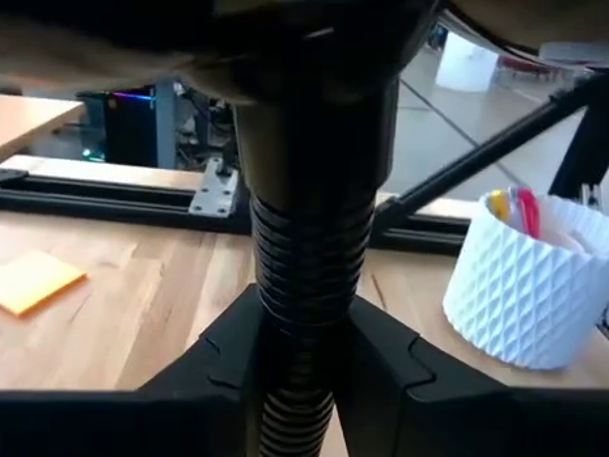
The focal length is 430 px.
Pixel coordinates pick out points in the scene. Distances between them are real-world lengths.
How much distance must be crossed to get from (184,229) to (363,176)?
1.536ft

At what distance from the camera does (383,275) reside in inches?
18.97

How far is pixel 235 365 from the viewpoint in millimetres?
63

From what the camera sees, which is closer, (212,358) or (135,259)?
(212,358)

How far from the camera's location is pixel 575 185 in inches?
19.56

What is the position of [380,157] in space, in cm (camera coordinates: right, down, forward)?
(1.1, -1.1, 6.5)

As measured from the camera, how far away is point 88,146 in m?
2.139

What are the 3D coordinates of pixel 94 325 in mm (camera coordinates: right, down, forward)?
(-183, 85, 352)

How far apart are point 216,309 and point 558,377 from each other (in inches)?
11.99

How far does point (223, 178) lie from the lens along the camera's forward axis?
0.590 m

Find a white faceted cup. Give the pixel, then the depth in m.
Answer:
[533,286], 0.347 m

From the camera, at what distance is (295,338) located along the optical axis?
8.3 cm

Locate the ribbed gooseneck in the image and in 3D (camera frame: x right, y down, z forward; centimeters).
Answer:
(307, 274), at (0.0, 0.8, 7.5)

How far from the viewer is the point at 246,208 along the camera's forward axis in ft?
1.710

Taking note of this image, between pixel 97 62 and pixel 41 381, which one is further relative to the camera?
pixel 41 381

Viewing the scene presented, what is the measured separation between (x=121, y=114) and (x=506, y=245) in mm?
2071

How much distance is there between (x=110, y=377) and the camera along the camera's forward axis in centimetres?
30.9

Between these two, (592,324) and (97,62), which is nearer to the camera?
(97,62)

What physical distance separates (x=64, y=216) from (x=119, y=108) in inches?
68.67
